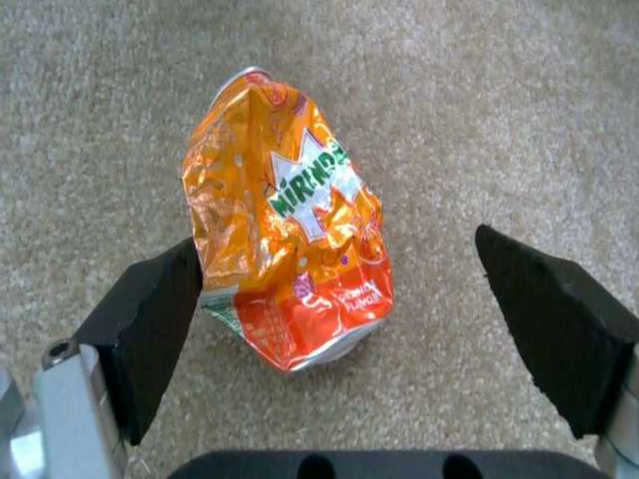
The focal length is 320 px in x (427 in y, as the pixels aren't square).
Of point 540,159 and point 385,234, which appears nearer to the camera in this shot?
point 385,234

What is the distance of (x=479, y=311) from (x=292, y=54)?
0.532 ft

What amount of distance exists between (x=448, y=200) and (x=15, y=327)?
21.9 centimetres

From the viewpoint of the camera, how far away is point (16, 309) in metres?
0.132

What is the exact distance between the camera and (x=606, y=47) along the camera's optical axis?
29.2cm

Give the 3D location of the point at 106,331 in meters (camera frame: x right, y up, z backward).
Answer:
(-0.047, -0.015, -0.071)

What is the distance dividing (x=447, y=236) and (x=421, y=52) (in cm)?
10.7

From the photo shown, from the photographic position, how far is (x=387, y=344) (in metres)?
0.165

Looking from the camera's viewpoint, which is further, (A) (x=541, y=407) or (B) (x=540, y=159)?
(B) (x=540, y=159)

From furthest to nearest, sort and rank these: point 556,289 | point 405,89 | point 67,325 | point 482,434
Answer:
point 405,89
point 482,434
point 67,325
point 556,289

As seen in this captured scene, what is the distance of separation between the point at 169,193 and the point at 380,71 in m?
0.145

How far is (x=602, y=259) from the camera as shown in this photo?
219 mm

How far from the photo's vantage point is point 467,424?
6.57 inches

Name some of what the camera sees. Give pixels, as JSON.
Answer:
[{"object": "crushed orange can", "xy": [286, 246]}]

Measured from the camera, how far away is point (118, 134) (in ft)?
0.534

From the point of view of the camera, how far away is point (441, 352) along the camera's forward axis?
6.80 inches

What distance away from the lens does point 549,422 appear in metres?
0.179

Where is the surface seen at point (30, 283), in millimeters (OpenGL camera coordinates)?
(-121, -14, -136)
